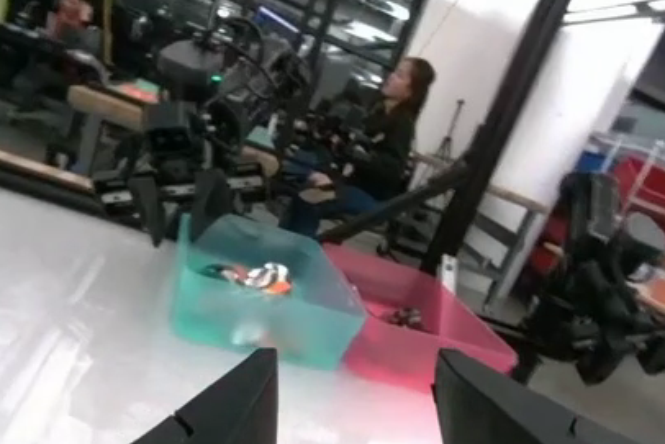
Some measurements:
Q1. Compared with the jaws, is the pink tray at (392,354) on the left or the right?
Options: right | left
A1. right

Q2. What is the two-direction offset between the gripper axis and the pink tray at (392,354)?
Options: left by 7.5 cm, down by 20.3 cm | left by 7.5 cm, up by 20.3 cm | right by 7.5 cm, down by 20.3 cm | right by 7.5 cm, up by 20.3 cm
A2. right by 7.5 cm, down by 20.3 cm

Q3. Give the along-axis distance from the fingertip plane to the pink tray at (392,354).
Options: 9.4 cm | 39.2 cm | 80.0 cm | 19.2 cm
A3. 39.2 cm

